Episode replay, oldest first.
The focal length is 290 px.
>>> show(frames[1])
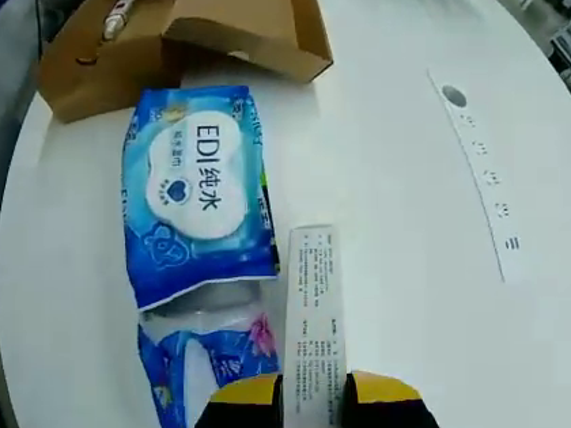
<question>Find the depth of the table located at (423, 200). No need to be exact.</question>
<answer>0.26 metres</answer>
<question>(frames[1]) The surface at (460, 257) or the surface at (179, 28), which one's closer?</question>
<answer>The surface at (179, 28)</answer>
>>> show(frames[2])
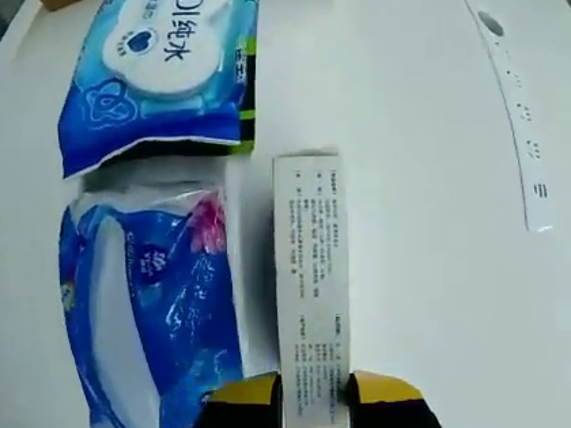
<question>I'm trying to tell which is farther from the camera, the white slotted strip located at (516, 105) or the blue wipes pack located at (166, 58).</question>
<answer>The white slotted strip</answer>
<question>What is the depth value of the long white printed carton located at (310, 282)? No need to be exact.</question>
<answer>0.10 metres</answer>
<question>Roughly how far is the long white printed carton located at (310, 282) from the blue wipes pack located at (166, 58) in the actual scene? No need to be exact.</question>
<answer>0.14 metres</answer>
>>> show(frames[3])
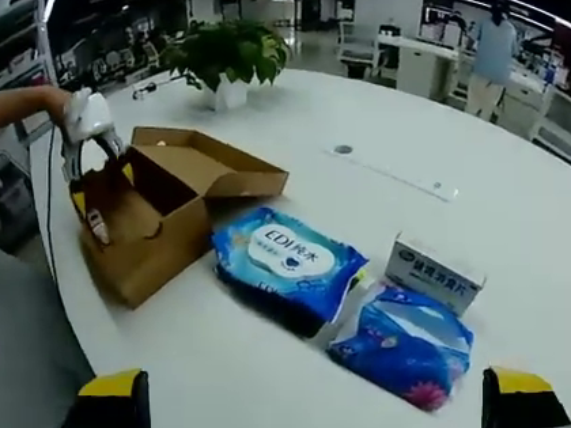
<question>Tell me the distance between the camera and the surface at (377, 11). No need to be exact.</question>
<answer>4.20 metres</answer>
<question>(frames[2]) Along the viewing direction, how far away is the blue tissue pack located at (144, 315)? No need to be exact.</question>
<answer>0.10 metres</answer>
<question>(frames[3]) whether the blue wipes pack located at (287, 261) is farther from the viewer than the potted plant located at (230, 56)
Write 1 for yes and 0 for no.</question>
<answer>0</answer>
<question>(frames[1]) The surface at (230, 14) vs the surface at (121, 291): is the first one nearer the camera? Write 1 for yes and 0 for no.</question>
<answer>0</answer>
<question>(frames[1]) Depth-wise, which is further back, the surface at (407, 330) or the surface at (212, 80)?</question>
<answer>The surface at (212, 80)</answer>
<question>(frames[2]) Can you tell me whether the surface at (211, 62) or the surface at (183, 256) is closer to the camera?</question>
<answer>The surface at (183, 256)</answer>
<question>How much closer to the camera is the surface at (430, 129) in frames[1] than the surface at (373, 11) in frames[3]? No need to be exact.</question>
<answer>3.94 metres</answer>
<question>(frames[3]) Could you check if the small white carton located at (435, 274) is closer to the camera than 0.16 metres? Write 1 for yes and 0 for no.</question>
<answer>0</answer>
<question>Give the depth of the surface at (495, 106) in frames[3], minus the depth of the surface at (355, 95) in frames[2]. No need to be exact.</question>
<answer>1.83 metres</answer>
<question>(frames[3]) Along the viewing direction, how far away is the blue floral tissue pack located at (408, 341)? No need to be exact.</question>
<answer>0.22 metres</answer>
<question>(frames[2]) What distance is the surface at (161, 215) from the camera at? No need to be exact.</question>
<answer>0.12 metres</answer>
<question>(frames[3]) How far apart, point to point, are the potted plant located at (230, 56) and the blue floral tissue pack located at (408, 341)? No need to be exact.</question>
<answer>0.79 metres</answer>
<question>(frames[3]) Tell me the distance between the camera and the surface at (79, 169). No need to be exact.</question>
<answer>0.38 metres</answer>
